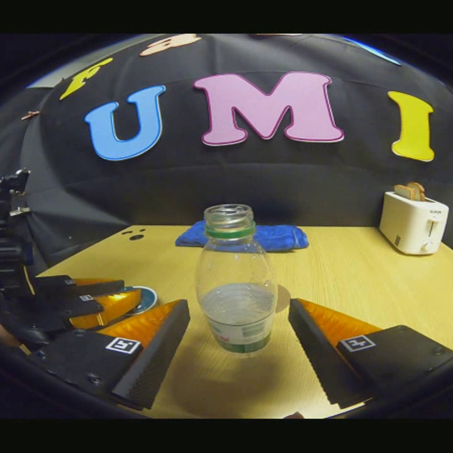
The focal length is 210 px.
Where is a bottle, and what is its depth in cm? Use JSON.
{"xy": [238, 290], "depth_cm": 15.6}
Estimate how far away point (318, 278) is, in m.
0.355
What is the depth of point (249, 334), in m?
0.173
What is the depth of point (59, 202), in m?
0.589
